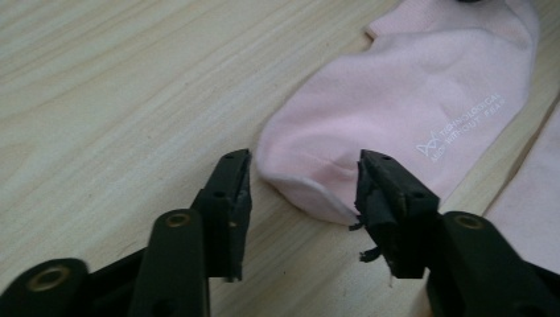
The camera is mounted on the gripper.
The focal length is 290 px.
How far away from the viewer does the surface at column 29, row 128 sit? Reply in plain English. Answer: 11.8 cm, roughly.
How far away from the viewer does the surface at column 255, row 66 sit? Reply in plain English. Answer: 13.2 cm, roughly.
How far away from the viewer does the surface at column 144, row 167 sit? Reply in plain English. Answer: 11.8 cm, roughly.
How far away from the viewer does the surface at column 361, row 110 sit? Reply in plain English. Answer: 11.1 cm, roughly.
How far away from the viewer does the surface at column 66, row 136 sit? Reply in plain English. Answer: 11.8 cm, roughly.
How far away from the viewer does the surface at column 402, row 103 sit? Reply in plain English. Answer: 11.4 cm, roughly.
